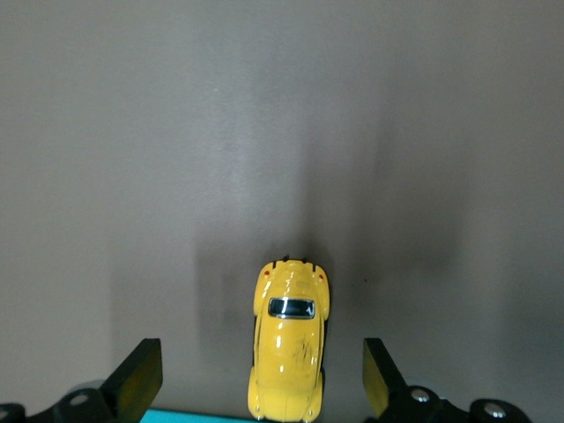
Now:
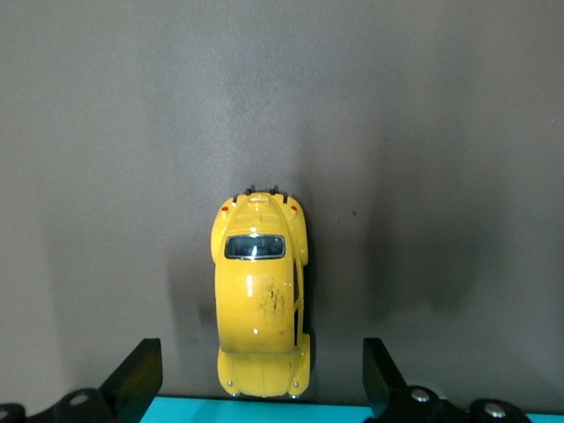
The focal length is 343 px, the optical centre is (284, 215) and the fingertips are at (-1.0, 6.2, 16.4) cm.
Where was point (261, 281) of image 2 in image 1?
[296, 336]
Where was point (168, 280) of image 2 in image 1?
[211, 321]
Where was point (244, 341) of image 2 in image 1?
[277, 379]
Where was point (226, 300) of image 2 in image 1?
[266, 348]
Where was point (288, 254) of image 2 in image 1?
[316, 315]
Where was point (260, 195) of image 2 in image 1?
[294, 263]
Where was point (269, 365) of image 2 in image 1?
[291, 397]
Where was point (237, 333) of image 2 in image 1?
[272, 373]
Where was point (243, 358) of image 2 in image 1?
[272, 391]
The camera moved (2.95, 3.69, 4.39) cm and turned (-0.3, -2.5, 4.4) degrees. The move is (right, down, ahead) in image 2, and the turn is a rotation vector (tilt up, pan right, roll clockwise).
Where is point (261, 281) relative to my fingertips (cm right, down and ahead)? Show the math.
Same point in image 1: (296, 336)
Lens distortion: small
With the camera's turn undone = (296, 336) rotated by (0.3, 2.5, -4.4) degrees = (320, 333)
Shift in x = 320 - 261 = 59 px
Pixels from centre = 320 - 284 = 36 px
Depth = (focal length * move right - pixels from centre * move ahead) / shift = (343 * 2.95 - 36 * 4.39) / 59 = (1011.85 - 158.04) / 59 = 853.81 / 59 = 14.5 cm
Right of the camera = (x - centre x) * depth / focal length = (261 - 284) * 14.5 / 343 = -1.0 cm
Down from the camera = (y - centre y) * depth / focal length = (281 - 215) * 14.5 / 343 = 2.8 cm
From the fingertips = (right, down, depth) - fingertips = (-1.0, 2.8, 14.5) - (-1.0, 6.2, 16.4) = (0.0, -3.4, -1.9) cm
Is that point where the fingertips would close? no
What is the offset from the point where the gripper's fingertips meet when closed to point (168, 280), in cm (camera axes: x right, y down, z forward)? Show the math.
Same point in image 1: (211, 321)
Lens distortion: small
With the camera's turn undone = (211, 321) rotated by (0.3, 2.5, -4.4) degrees = (235, 323)
Shift in x = 235 - 168 = 67 px
Pixels from centre = 235 - 284 = -49 px
Depth = (focal length * move right - pixels from centre * move ahead) / shift = (343 * 2.95 - (-49) * 4.39) / 67 = (1011.85 - (-215.11)) / 67 = 1226.96 / 67 = 18.3 cm
Right of the camera = (x - centre x) * depth / focal length = (168 - 284) * 18.3 / 343 = -6.2 cm
Down from the camera = (y - centre y) * depth / focal length = (280 - 215) * 18.3 / 343 = 3.5 cm
From the fingertips = (right, down, depth) - fingertips = (-6.2, 3.5, 18.3) - (-1.0, 6.2, 16.4) = (-5.2, -2.7, 1.9) cm
Is that point where the fingertips would close? no
